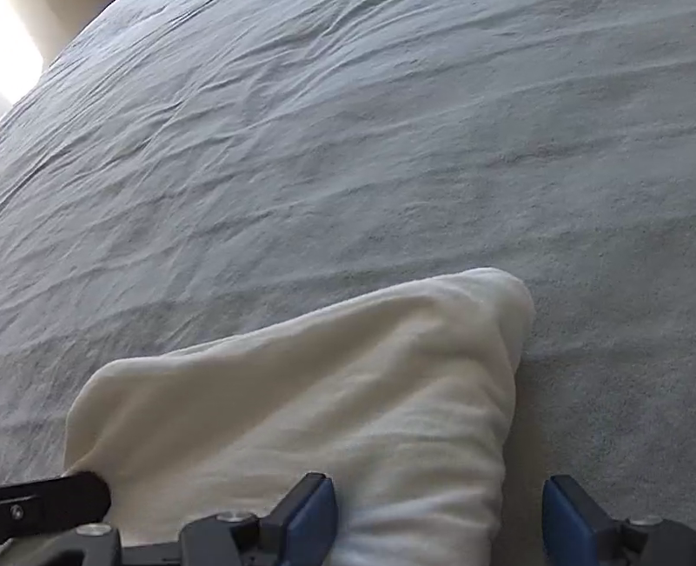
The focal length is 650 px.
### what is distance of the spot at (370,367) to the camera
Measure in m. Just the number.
0.158

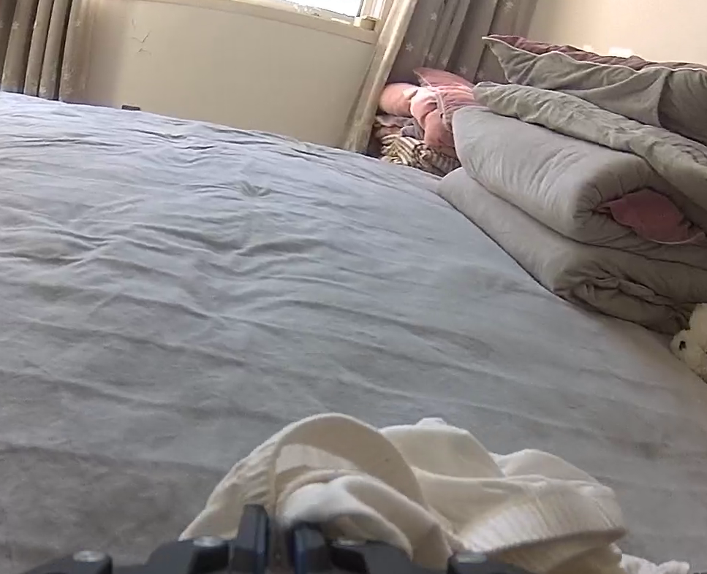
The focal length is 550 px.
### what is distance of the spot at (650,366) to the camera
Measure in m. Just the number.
0.630

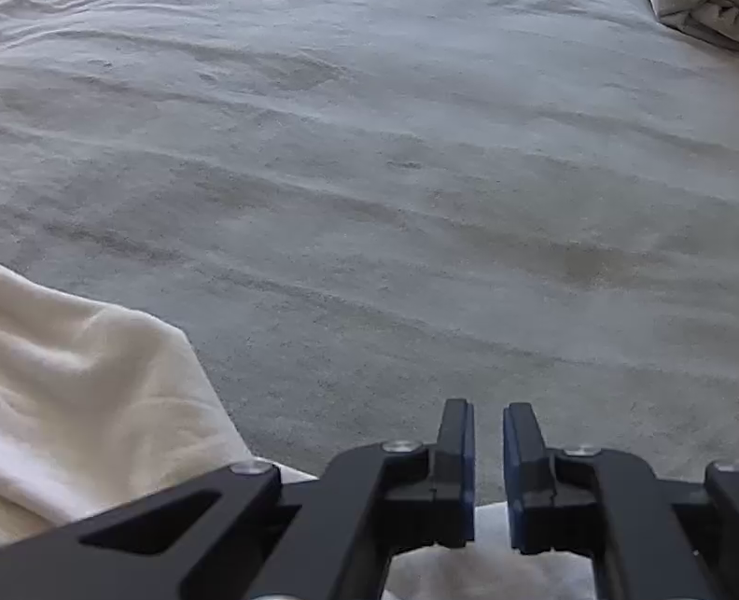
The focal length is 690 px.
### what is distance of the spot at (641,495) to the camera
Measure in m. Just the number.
0.080

